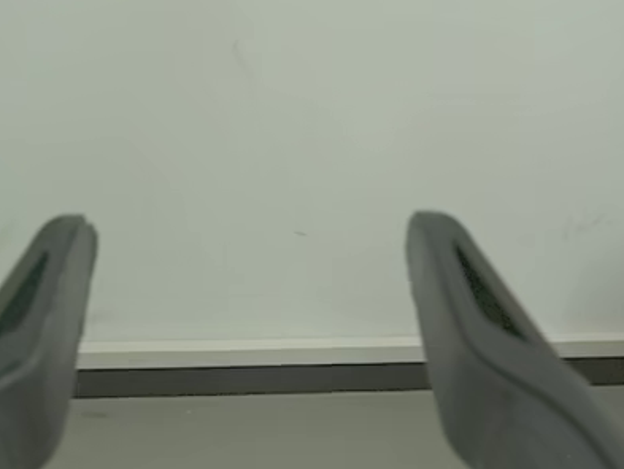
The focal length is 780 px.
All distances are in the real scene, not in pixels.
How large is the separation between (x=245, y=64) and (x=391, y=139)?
0.502ft

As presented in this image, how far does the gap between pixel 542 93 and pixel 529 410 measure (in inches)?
26.56

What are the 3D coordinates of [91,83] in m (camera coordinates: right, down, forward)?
(-0.181, -0.124, 0.617)

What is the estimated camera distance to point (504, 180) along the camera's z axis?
29.65 inches

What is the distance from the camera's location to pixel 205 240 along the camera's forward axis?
0.721m

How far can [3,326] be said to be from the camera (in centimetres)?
8.6

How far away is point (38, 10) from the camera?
0.577 m

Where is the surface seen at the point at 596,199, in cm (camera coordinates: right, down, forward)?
(27.7, -3.6, 78.8)

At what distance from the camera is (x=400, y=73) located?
67.1 centimetres

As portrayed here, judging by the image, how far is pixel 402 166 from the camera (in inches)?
28.39

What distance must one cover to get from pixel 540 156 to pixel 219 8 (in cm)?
33.6

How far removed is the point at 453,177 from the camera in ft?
2.428

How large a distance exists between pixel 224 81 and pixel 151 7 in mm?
88

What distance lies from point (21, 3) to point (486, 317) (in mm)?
572

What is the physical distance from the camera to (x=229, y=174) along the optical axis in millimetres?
689

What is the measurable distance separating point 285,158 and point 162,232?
0.133 metres

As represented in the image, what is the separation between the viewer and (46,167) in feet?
2.127

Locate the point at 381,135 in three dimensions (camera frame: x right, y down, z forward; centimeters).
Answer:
(6.2, -8.9, 70.0)

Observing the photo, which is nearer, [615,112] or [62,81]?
[62,81]
